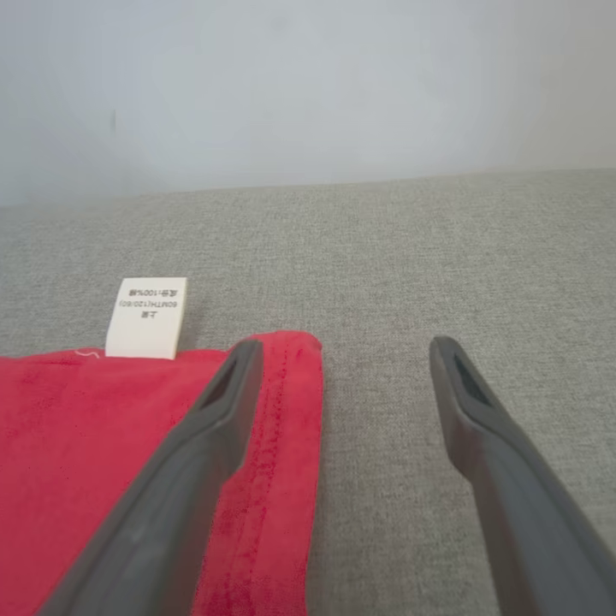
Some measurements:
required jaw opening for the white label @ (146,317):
26 millimeters
